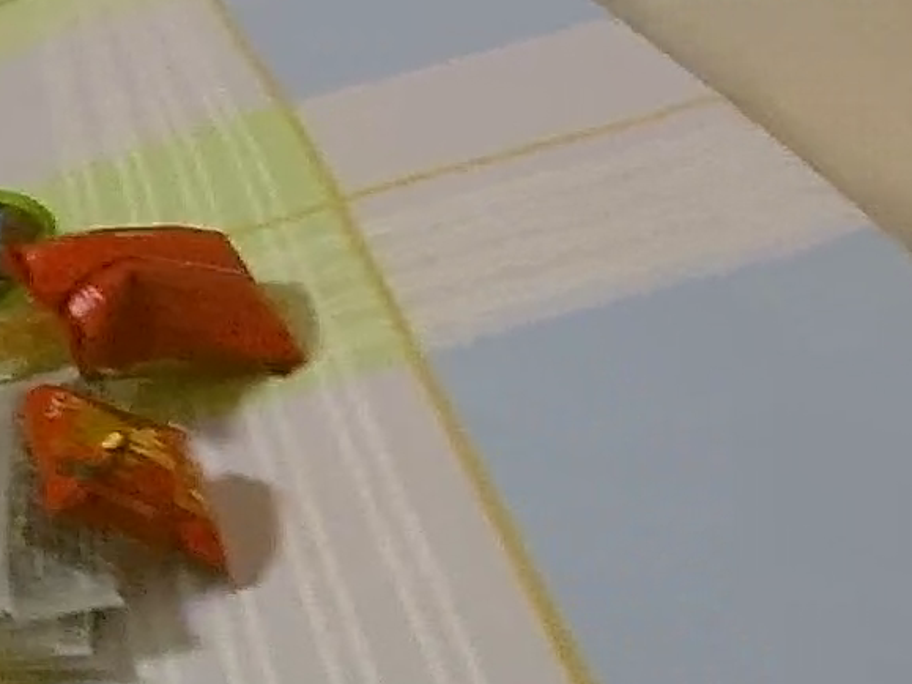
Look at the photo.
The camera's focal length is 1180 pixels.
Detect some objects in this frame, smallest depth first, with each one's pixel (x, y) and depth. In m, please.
- red snack packet: [100, 465]; 0.215 m
- red snack packet: [126, 300]; 0.247 m

